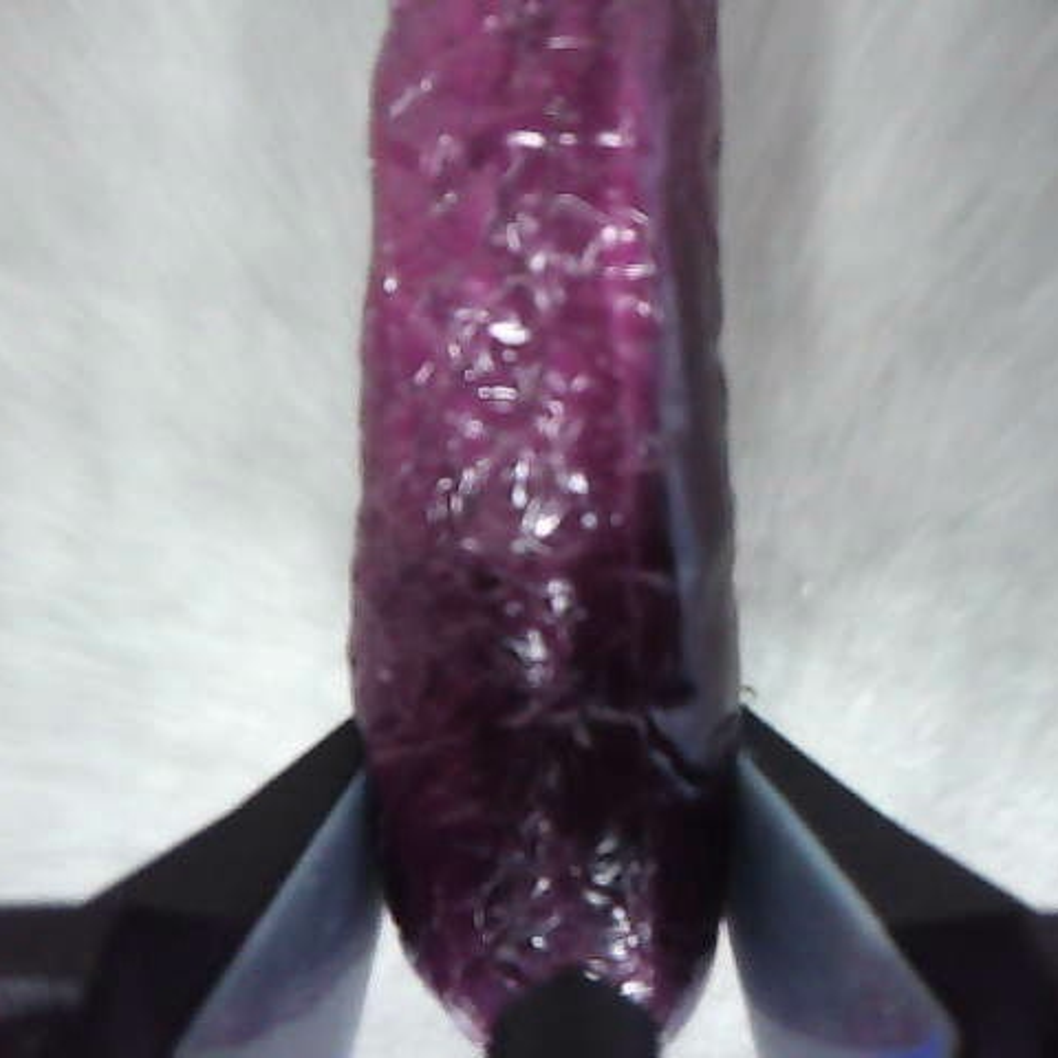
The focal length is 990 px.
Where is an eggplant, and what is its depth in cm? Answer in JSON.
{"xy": [545, 629], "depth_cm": 9.4}
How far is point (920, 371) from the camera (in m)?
0.155
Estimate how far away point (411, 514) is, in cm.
9.7
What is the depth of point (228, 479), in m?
0.166
